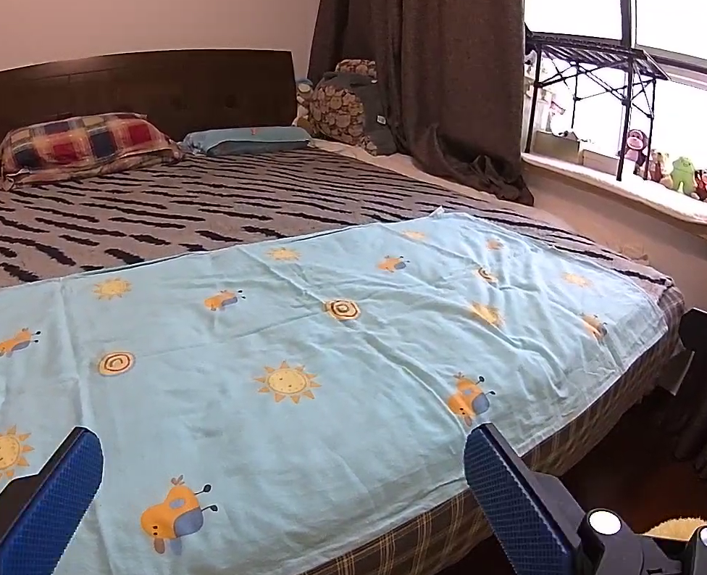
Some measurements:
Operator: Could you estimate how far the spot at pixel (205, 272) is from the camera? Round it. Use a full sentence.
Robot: In camera coordinates, the spot at pixel (205, 272) has a depth of 0.66 metres.
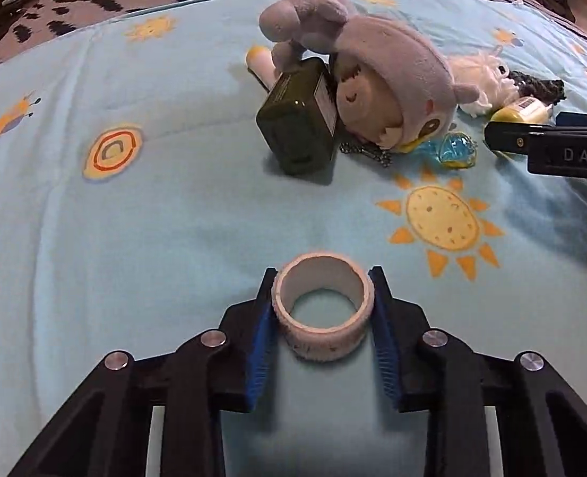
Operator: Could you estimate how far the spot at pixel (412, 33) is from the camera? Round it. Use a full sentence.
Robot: In camera coordinates, the spot at pixel (412, 33) has a depth of 0.12 metres.
